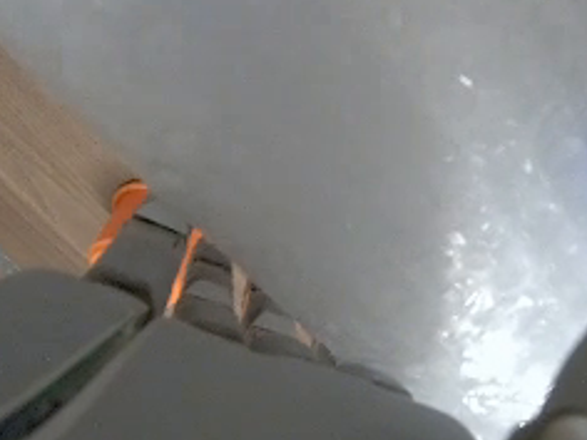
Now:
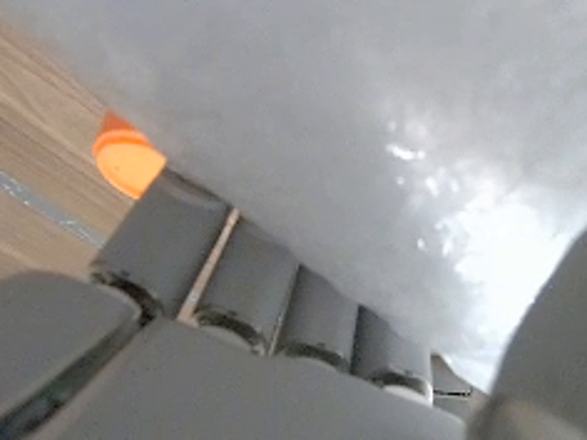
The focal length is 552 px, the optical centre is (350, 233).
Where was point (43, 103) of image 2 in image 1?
[56, 205]
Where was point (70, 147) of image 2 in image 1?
[71, 243]
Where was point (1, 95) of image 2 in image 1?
[21, 194]
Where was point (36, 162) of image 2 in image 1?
[40, 254]
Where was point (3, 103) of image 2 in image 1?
[22, 200]
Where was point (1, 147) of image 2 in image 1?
[12, 237]
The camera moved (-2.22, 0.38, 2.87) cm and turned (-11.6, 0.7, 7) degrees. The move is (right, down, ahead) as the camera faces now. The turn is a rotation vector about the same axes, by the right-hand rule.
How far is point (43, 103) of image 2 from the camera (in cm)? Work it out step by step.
Match in image 1: (56, 205)
Lens distortion: small, but non-square pixels can throw off triangulation
Estimated depth ≈ 28.0 cm
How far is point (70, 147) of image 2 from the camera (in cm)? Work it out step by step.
Match in image 1: (71, 243)
Lens distortion: small, but non-square pixels can throw off triangulation
Estimated depth ≈ 30.9 cm
